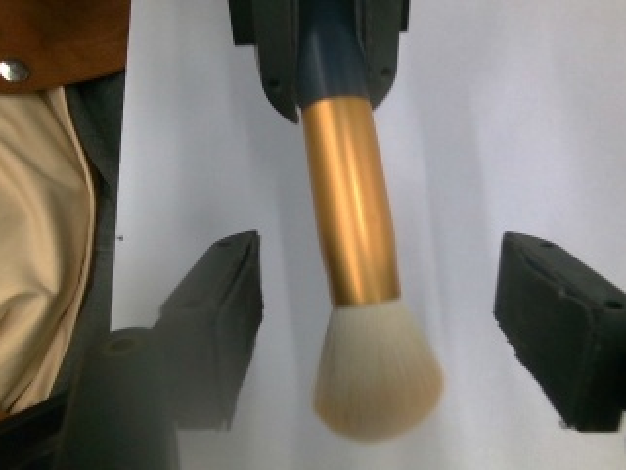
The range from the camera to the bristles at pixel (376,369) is 9 centimeters.
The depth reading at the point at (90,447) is 5 centimeters.
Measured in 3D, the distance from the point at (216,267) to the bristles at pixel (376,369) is 4 centimeters.
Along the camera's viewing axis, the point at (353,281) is 9 centimeters out.
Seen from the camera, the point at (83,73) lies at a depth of 28 centimeters.
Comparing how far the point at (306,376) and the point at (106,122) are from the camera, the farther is the point at (106,122).
